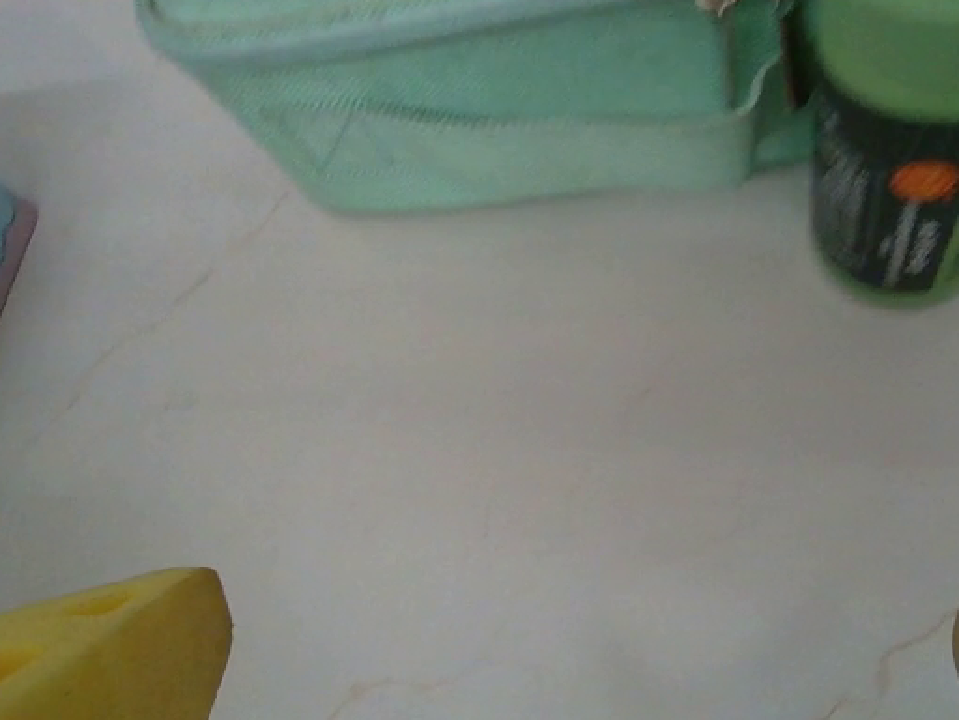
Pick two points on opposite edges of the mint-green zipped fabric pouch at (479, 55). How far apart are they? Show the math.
Real size ≈ 16.2 cm
Endpoints: (165, 55), (780, 55)
Size in the image = 780 − 165 = 615 px
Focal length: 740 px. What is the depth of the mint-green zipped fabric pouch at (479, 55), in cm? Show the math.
Distance = focal length × real size / size in the image = 740 × 16.2 / 615 = 19.5 cm
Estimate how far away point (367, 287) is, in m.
0.258
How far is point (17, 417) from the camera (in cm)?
27.7
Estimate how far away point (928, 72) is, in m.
0.126
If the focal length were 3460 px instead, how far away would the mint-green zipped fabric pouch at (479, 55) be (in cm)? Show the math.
Distance = focal length × real size / size in the image = 3460 × 16.2 / 615 = 91.1 cm
